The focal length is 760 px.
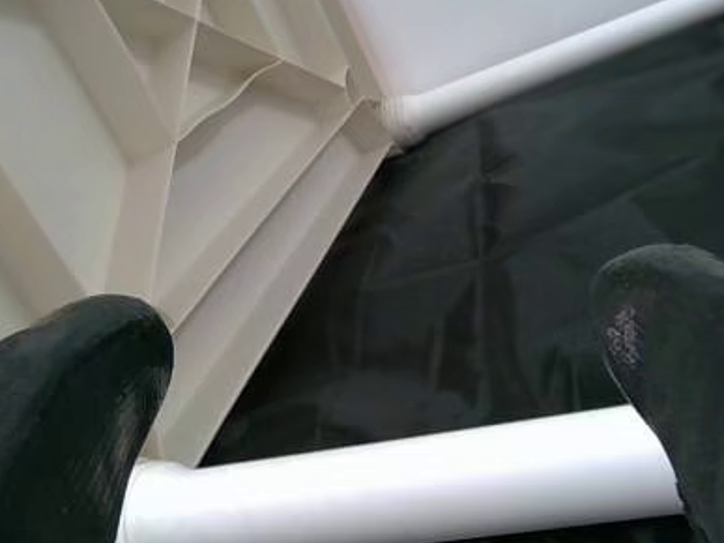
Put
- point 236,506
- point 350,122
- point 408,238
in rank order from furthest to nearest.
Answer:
1. point 350,122
2. point 408,238
3. point 236,506

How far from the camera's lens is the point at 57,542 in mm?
68

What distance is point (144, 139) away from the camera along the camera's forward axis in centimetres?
36.1

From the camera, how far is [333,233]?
20.68 inches

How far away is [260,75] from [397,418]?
25.8 cm

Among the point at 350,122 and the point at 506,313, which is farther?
the point at 350,122

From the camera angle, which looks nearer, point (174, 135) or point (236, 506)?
point (236, 506)

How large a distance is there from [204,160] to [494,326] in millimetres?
182

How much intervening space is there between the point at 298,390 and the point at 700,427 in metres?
0.307

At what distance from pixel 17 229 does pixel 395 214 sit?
0.295m

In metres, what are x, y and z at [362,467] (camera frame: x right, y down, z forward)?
(-0.001, 0.067, 0.261)

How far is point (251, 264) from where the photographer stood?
44.1cm

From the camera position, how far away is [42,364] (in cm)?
7.1

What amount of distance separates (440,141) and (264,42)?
0.588 feet

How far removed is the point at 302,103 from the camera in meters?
0.550

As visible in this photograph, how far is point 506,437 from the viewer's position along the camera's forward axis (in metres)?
0.242

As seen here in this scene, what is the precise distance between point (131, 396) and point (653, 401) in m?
0.063

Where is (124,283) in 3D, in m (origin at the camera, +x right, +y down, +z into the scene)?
(-0.107, 0.005, 0.330)

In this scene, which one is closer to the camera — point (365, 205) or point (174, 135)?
point (174, 135)

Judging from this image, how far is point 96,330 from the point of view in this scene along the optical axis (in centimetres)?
8.0

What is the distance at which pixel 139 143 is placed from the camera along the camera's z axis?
0.359 meters

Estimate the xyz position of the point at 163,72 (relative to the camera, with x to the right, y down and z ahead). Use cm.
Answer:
(-10.5, -10.4, 38.2)

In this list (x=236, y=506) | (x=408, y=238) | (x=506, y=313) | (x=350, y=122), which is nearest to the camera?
(x=236, y=506)
